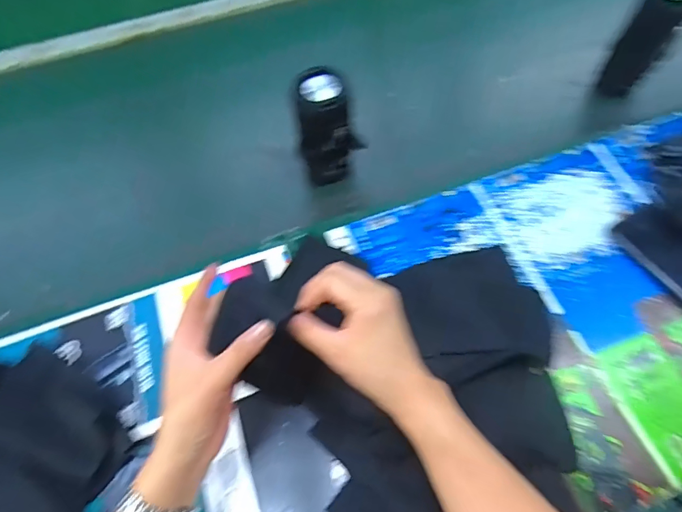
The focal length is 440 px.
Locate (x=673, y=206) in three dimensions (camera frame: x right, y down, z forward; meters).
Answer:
(0.390, -0.058, 0.503)

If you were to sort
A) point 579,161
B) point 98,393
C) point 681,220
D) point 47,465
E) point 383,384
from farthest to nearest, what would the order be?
point 579,161, point 681,220, point 98,393, point 47,465, point 383,384

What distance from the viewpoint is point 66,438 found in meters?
0.422

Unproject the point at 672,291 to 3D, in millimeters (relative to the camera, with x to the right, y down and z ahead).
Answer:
(354, 38, 460)

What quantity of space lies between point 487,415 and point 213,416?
25.4 cm

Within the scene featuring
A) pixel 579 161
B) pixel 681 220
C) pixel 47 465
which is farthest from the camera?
pixel 579 161

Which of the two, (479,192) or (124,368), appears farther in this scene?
(479,192)

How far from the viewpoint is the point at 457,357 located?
40.9cm

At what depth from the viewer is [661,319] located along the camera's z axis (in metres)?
0.449

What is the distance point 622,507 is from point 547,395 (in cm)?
10.5

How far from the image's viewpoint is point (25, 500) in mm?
387

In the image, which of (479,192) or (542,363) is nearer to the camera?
(542,363)

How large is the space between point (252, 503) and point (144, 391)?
0.158m

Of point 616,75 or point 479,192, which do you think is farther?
point 616,75

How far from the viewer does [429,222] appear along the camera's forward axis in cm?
52.8

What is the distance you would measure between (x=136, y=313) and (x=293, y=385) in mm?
199

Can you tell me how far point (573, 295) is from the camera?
471 millimetres

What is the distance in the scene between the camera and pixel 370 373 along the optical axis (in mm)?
348

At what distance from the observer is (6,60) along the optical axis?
0.694m

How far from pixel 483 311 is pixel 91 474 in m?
0.388

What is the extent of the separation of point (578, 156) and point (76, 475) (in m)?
0.658

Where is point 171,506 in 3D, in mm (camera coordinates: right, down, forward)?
(-127, 187, 333)

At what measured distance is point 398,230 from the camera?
52.4 cm
